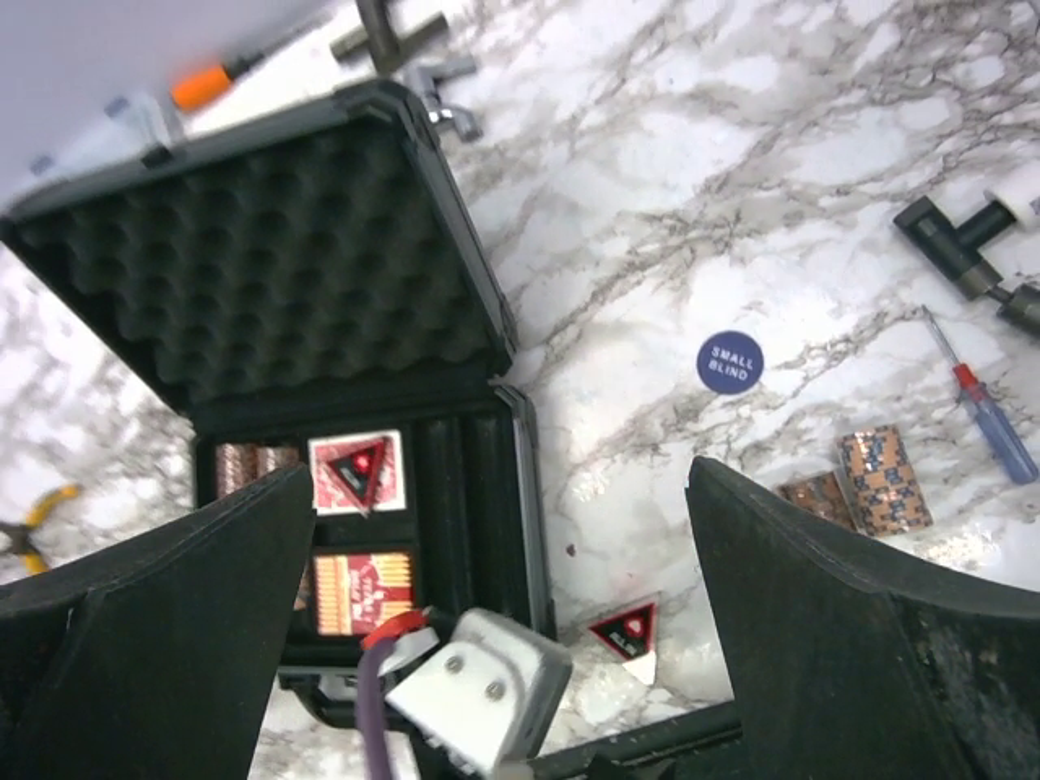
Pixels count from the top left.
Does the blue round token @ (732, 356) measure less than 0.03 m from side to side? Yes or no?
No
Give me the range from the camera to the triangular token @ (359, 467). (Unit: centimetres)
~53.8 cm
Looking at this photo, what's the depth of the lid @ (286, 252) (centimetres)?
~43.9 cm
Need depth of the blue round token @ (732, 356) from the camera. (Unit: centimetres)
~47.5 cm
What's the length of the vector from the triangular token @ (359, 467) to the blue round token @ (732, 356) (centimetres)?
~31.4 cm
